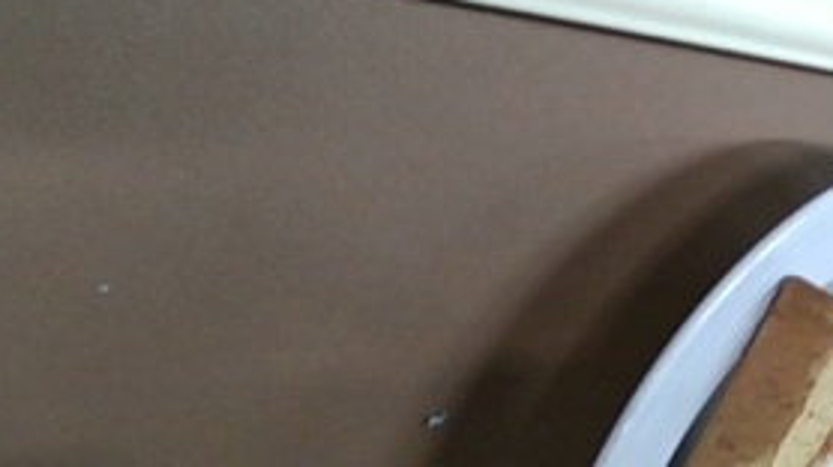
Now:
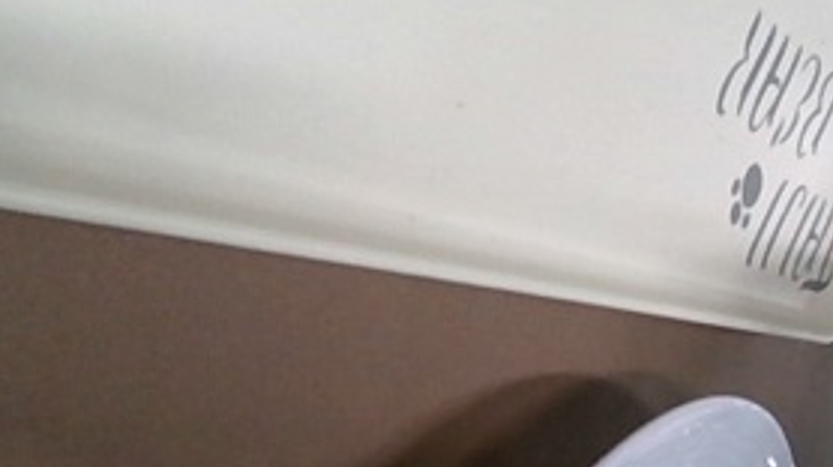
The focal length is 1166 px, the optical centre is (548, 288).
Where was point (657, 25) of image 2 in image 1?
out of view
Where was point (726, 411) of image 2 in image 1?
out of view
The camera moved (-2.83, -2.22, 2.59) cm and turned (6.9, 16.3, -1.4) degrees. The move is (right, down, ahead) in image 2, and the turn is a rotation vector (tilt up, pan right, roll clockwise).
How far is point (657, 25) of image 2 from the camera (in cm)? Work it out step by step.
In image 1: out of view, so can't triangulate
Estimated depth: about 27.1 cm
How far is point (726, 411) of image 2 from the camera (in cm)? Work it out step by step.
In image 1: out of view, so can't triangulate
Estimated depth: about 28.1 cm
